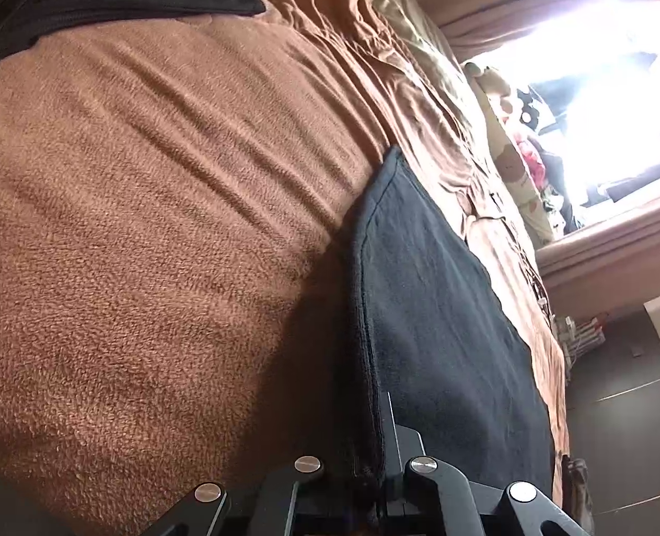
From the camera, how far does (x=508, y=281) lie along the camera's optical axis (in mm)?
610

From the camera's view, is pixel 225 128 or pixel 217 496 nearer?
pixel 217 496

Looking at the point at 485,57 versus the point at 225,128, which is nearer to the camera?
the point at 225,128

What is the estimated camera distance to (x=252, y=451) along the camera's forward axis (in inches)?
3.77

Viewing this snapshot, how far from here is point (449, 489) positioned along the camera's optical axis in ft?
0.186

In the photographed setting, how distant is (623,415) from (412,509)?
2047 millimetres

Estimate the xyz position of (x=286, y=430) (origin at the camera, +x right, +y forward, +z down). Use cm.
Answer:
(-1.8, 10.9, 6.0)

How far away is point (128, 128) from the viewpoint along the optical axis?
11.2cm

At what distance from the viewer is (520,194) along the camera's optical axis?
5.119 feet

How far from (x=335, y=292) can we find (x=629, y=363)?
2206 millimetres

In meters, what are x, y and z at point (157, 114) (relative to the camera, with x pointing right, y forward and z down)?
(-0.084, 0.128, -0.077)

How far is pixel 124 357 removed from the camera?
3.11 inches

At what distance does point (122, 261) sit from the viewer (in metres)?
0.091

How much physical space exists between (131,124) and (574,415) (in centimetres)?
216.0

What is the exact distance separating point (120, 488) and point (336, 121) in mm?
290

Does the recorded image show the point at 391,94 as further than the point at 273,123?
Yes

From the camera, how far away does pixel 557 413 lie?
627mm
